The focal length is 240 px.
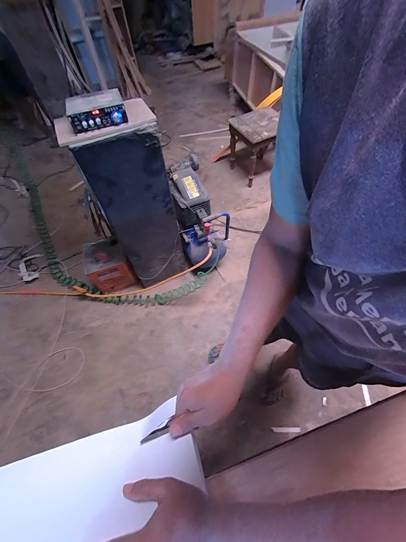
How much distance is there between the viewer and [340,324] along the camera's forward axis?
31.6 cm

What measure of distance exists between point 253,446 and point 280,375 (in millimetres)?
339

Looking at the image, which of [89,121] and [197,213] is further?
[197,213]

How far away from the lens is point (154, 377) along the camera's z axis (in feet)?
4.149

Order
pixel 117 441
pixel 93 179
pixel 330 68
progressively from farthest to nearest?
pixel 93 179 → pixel 117 441 → pixel 330 68

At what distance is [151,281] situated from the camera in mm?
1462

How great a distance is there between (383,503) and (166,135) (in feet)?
9.639

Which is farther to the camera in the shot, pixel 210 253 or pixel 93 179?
pixel 210 253

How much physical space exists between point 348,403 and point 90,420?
1.264m

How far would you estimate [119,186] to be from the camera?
3.039 ft

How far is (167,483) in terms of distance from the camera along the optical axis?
1.049 feet

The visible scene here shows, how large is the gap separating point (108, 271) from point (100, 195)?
573mm

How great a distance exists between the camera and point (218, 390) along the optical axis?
13.88 inches

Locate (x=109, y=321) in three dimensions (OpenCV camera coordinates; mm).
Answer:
(-576, 312, 1450)

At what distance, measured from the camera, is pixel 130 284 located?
5.000 feet

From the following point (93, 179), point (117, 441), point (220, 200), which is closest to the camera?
point (117, 441)

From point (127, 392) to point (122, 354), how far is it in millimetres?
203

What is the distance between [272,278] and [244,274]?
1233 millimetres

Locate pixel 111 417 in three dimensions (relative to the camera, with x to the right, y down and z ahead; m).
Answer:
(-0.445, 0.712, 1.152)

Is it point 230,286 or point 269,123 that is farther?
point 269,123

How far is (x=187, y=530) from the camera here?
28.0 centimetres

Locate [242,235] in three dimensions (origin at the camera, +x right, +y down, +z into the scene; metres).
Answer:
(0.301, -0.269, 1.814)

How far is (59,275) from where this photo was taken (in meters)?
1.665
